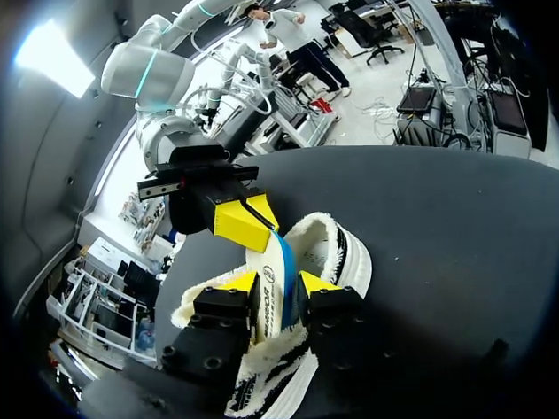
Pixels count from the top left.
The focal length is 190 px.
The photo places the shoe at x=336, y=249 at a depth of 11 cm.
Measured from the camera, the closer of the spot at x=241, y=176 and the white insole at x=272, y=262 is the white insole at x=272, y=262.
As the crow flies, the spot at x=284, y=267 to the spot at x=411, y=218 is 11 cm.
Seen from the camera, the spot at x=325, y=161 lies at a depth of 26 cm.
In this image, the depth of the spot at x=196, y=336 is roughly 6 cm.
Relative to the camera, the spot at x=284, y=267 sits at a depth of 11 cm.
